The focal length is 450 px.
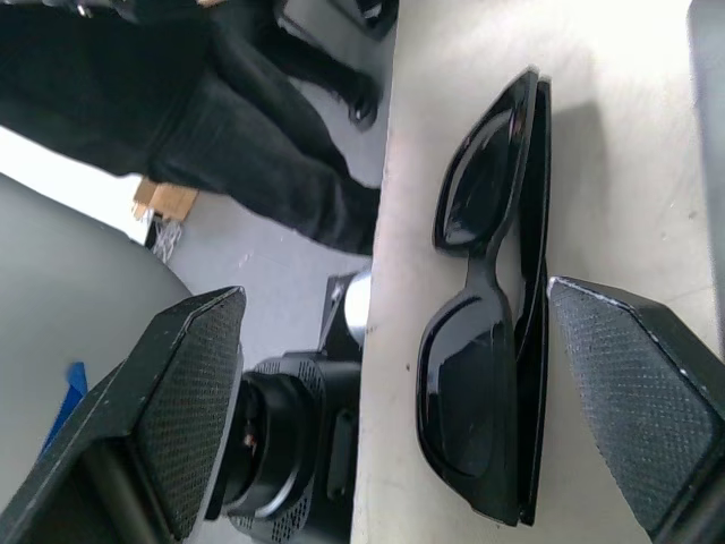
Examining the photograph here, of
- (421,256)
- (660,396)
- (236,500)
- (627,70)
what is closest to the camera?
(660,396)

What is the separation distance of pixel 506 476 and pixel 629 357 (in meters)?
0.058

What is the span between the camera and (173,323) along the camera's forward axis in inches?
2.89

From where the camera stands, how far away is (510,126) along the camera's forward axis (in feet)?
0.477

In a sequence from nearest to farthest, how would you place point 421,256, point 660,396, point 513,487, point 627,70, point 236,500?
1. point 660,396
2. point 513,487
3. point 627,70
4. point 421,256
5. point 236,500

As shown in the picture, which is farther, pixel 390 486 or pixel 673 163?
pixel 390 486

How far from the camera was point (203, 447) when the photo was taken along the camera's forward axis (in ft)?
0.245

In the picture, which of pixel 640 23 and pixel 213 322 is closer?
pixel 213 322

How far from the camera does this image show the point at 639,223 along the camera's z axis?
130 millimetres

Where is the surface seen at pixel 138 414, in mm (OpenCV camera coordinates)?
(-29, 18, 57)

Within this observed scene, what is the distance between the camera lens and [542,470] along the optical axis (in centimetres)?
12.5

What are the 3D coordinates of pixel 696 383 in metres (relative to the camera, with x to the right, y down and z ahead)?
(0.046, 0.015, 0.061)

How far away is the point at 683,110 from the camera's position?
13.1cm

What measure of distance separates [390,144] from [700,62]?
0.426ft

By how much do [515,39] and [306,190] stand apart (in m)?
0.835

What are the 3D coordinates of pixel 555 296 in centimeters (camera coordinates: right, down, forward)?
(4.4, 0.6, 10.1)

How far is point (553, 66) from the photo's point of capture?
17.1 centimetres

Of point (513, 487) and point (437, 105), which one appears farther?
point (437, 105)

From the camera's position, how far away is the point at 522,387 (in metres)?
0.131

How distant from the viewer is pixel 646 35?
14.8 centimetres

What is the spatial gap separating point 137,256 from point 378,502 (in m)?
0.152

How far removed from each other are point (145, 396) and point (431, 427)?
11.1cm

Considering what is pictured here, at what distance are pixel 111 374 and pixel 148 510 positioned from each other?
20 mm
